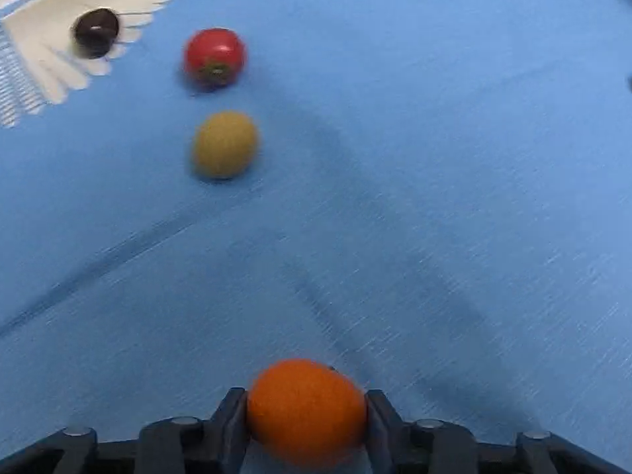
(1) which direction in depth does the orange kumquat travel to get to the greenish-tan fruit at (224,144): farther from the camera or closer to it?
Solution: farther
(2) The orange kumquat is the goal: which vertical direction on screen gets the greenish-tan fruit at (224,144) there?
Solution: down
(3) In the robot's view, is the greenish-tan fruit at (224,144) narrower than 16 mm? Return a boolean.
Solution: False
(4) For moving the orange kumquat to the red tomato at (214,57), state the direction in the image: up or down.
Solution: up
